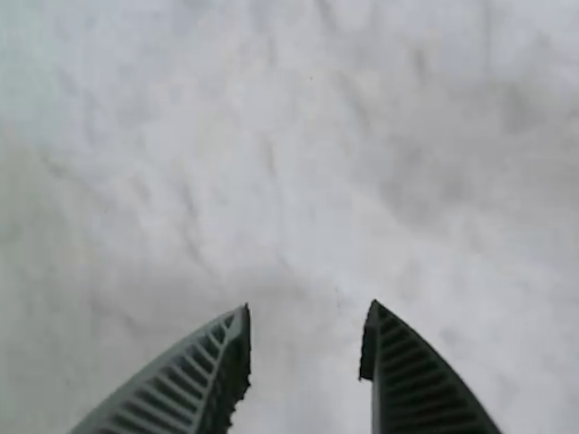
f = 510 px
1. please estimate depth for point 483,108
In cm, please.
15.8cm
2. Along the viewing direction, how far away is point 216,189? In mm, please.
172mm
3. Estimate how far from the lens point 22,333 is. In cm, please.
18.2cm
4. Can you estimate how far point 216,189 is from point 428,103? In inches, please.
2.9in
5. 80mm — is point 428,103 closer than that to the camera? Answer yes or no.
No
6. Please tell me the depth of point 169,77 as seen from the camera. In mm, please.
177mm
